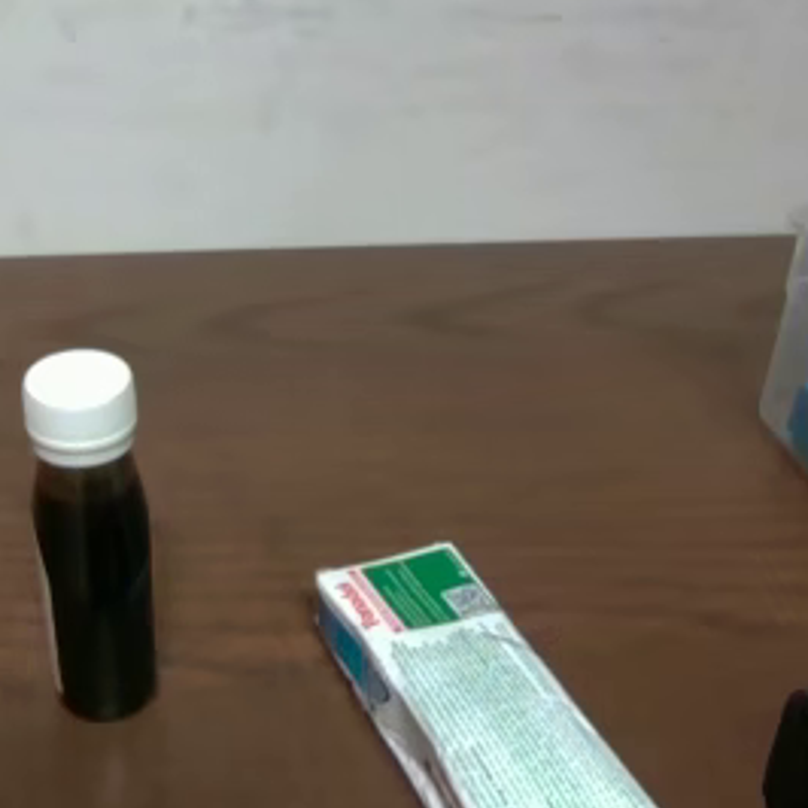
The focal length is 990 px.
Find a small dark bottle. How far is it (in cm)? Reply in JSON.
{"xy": [77, 390], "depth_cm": 25.8}
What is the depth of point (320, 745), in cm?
29.9
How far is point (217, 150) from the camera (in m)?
0.584
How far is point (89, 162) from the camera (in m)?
0.579
